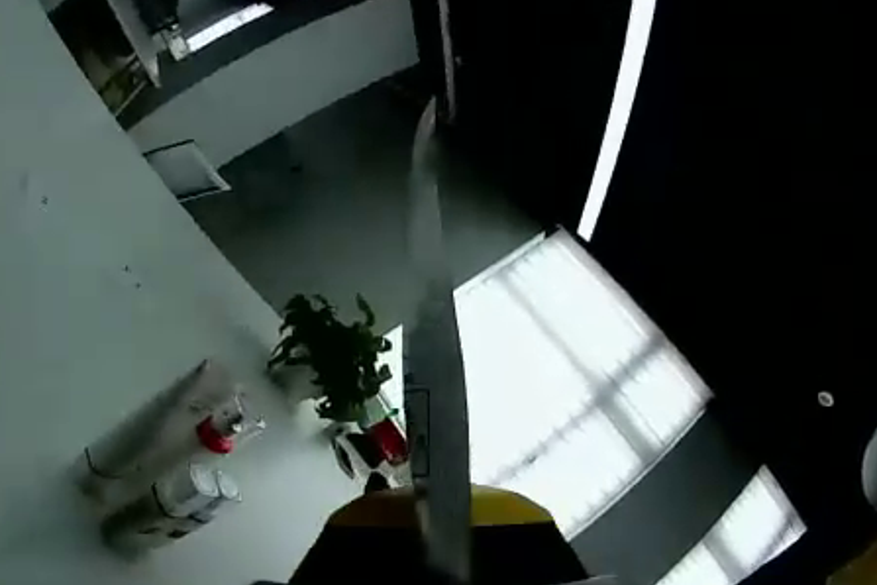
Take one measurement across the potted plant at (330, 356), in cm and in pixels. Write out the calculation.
Actual size ≈ 32.5 cm
Edge pixels: (328, 418), (333, 306)
Size in pixels = √((333 - 328)² + (418 - 306)²) = 112 px
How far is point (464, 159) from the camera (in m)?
3.428
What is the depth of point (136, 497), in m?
0.229
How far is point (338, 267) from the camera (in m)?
3.004
